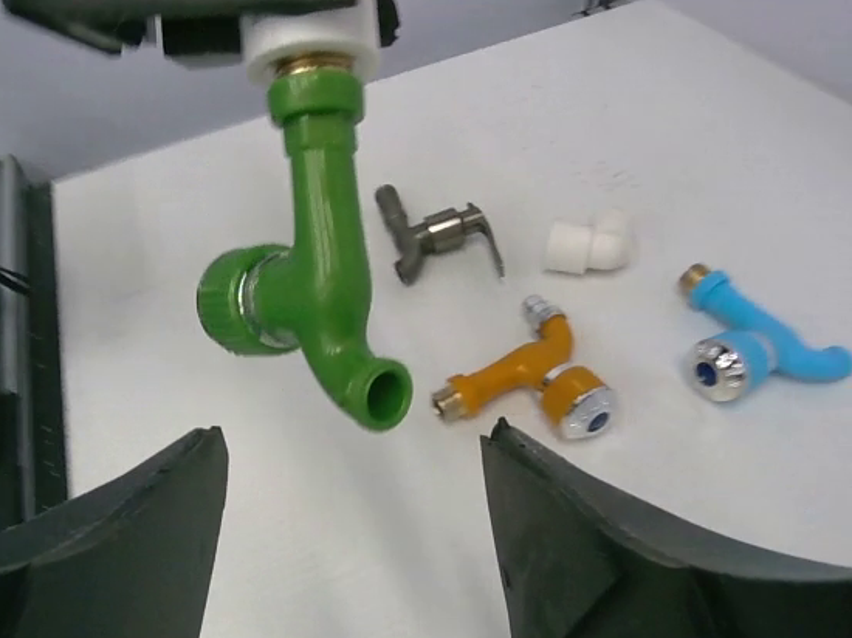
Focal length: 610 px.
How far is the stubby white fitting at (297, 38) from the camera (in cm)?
15.7
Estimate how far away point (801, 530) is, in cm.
31.3
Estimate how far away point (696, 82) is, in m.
0.568
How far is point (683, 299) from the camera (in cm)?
41.4
